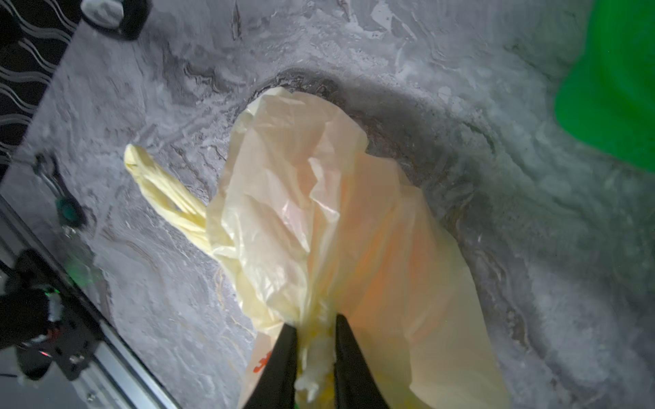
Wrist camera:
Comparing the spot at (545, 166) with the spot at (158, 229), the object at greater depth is the spot at (158, 229).
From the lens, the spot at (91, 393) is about 29.9 centimeters away.
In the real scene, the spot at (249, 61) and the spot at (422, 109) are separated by 21.9 centimeters, point to point.
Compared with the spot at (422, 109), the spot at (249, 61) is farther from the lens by 5.6 centimeters.
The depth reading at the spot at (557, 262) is 19.9 centimeters.
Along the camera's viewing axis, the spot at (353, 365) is 6.8 centimeters out.
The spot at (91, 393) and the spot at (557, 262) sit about 54.7 centimeters from each other.
